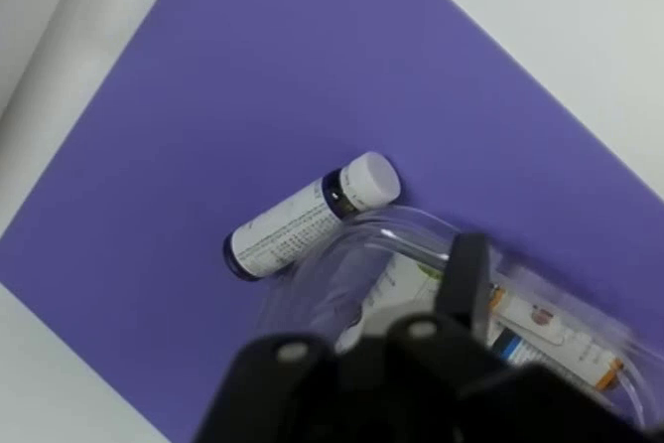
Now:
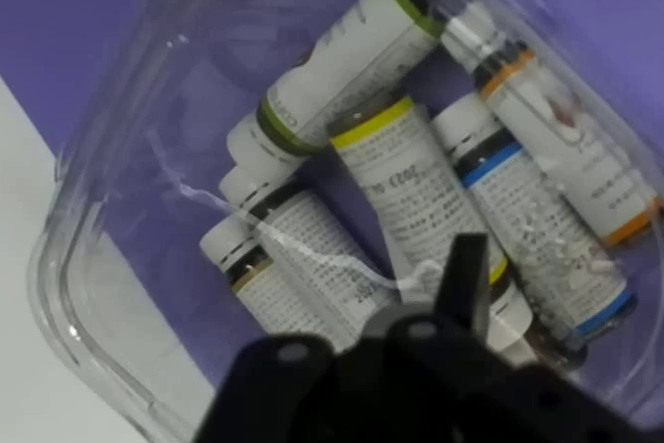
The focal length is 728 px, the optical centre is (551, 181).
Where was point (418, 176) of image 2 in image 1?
hidden
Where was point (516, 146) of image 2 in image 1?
[518, 338]
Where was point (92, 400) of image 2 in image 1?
out of view
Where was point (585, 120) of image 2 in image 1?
[560, 311]
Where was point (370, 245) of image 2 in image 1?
hidden
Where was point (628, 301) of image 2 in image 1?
hidden
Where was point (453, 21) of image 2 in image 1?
hidden
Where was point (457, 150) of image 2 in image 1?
hidden
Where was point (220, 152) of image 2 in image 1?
hidden
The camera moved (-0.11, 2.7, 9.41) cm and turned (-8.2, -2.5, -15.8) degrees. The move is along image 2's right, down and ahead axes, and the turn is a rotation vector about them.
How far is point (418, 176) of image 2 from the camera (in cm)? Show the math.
Same point in image 1: hidden, so can't triangulate
Estimated depth ≈ 19.3 cm
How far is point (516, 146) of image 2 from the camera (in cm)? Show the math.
Same point in image 1: (518, 338)
Lens distortion: small
With the camera's turn undone = (518, 338) rotated by (8.2, 2.5, 15.8) degrees = (523, 222)
Shift in y = 222 - 146 = 76 px
Pixels from centre = 222 - 181 = 41 px
Depth = (focal length · move down - pixels from centre · move ahead) / shift = (728 · 2.7 - 41 · 9.41) / 76 = (1965.6 - 385.81) / 76 = 1579.79 / 76 = 20.8 cm
